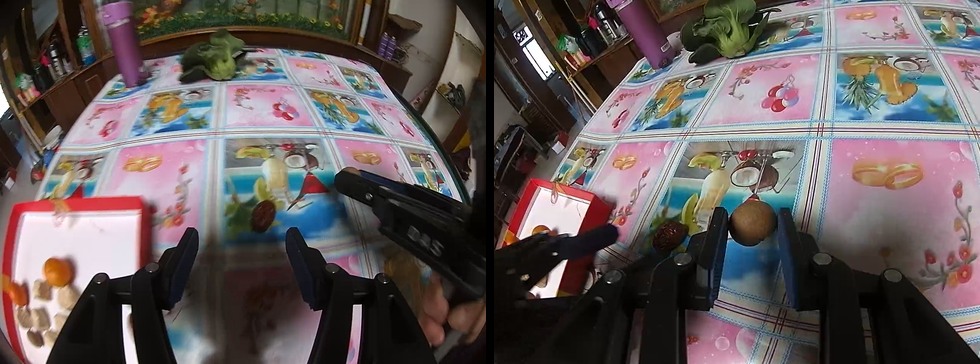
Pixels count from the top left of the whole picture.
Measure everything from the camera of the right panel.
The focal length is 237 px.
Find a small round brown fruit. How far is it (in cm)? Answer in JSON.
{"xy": [753, 224], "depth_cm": 11.1}
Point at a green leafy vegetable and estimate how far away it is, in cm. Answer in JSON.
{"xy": [730, 28], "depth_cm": 30.3}
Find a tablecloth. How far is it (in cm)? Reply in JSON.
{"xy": [870, 124], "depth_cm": 17.6}
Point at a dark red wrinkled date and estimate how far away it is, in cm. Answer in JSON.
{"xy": [669, 235], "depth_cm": 16.6}
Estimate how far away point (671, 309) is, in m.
0.055
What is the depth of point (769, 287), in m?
0.126
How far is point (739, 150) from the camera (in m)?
0.208
